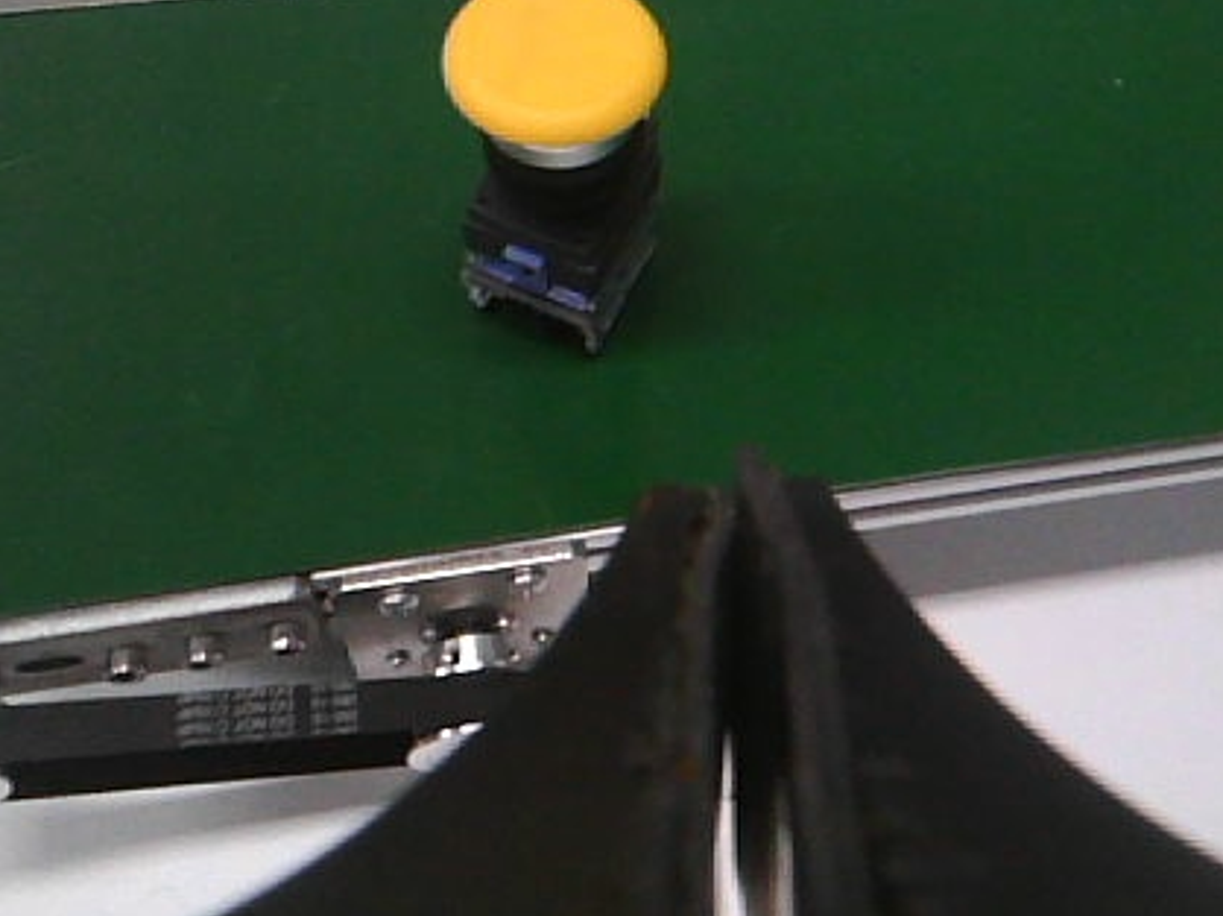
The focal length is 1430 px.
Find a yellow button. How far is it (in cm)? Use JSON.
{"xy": [557, 62], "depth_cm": 23.8}
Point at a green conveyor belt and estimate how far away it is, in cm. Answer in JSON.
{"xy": [1084, 182], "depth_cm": 33.2}
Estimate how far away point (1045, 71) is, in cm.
34.9
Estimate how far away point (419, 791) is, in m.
0.072
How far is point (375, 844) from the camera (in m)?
0.067
